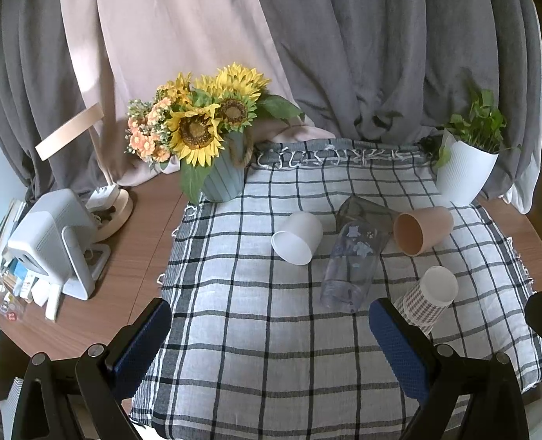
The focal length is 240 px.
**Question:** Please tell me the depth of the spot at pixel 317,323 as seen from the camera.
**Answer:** 30.5 cm

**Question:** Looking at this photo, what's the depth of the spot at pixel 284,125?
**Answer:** 58.5 cm

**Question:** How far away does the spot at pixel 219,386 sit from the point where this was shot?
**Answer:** 25.1 cm

